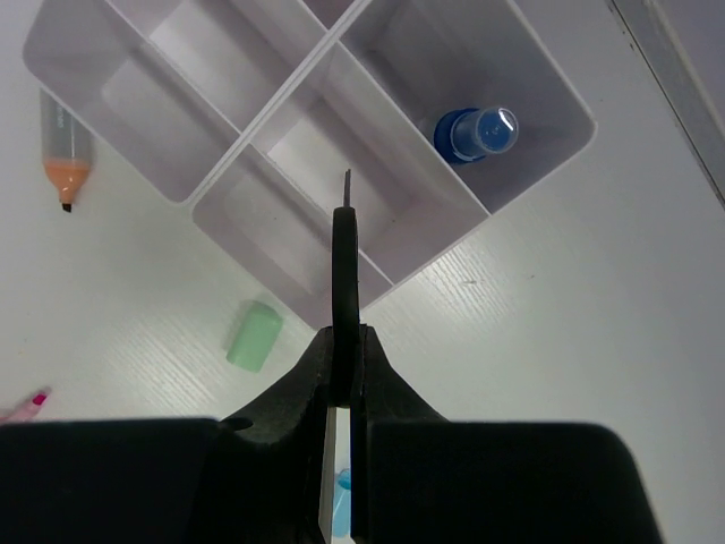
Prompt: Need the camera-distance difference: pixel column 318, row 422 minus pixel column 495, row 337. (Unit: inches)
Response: -9.8 inches, approximately.

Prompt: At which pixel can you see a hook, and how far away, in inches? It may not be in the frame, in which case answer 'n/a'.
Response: n/a

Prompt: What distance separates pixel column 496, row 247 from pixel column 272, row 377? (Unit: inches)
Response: It comes to 7.0 inches.

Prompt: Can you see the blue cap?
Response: yep

